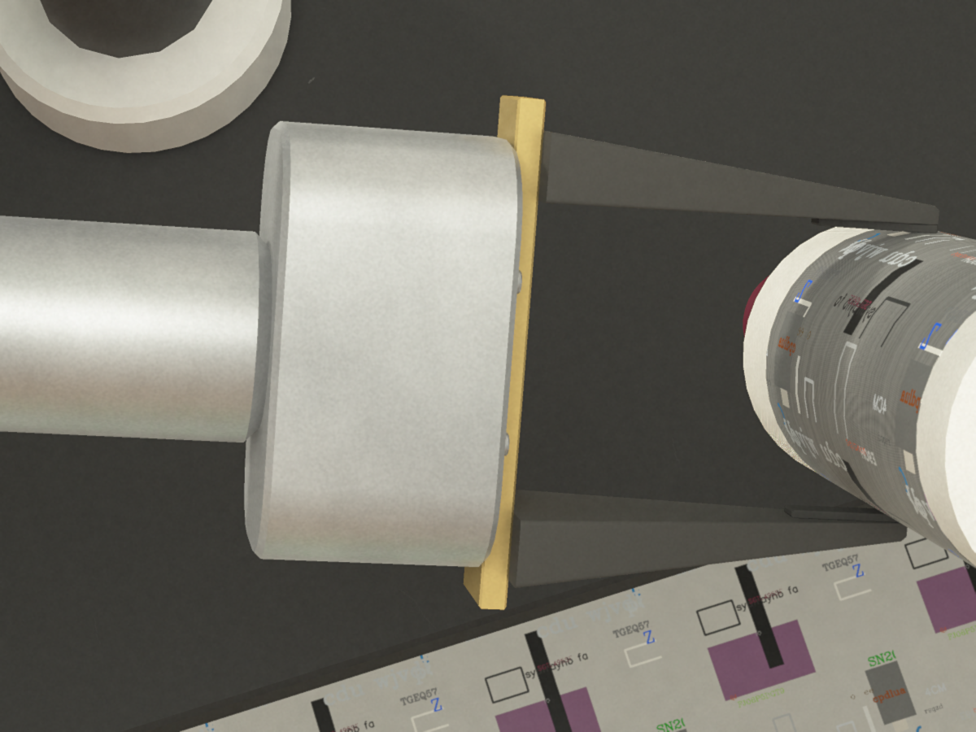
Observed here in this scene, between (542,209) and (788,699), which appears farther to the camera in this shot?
(788,699)

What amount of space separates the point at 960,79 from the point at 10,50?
1.061 feet

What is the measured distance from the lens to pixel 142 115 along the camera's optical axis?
770 millimetres

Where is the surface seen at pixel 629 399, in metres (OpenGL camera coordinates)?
(0.047, -0.011, -0.779)

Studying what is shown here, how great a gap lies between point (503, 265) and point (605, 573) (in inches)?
2.87

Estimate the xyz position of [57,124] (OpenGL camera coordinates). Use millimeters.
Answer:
(-145, 81, -790)

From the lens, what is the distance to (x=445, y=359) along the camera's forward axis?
1.562 ft

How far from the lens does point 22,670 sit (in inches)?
29.68

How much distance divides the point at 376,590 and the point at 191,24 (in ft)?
0.642

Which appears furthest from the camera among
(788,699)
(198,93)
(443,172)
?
(788,699)

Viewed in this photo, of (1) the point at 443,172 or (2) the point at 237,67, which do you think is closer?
(1) the point at 443,172

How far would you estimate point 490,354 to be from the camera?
47.8 cm

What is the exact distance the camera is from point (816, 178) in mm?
800

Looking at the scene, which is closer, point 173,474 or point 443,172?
point 443,172

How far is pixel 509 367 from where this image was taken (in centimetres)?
48.0

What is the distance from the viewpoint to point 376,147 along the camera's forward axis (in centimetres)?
47.7

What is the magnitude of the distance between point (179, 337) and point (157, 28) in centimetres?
30.8

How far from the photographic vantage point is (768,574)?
164.7 cm

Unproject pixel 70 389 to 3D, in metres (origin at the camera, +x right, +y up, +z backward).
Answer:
(-0.084, -0.005, -0.471)

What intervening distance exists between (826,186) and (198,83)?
31.9cm

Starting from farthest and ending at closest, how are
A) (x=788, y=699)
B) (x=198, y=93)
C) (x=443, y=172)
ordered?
(x=788, y=699), (x=198, y=93), (x=443, y=172)

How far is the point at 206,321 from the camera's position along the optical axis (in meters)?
0.472

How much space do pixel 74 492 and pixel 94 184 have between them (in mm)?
108
